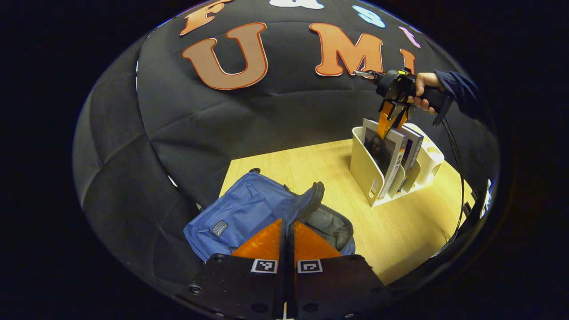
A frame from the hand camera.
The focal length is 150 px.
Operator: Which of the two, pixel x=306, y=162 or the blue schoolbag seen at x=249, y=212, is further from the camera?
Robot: pixel x=306, y=162
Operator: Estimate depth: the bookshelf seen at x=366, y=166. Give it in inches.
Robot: about 15 inches
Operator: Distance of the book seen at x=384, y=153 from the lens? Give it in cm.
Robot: about 32 centimetres
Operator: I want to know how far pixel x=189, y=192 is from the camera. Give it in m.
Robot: about 0.71 metres
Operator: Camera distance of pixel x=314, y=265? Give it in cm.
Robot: about 6 centimetres
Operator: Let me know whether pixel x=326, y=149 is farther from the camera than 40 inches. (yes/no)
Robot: no
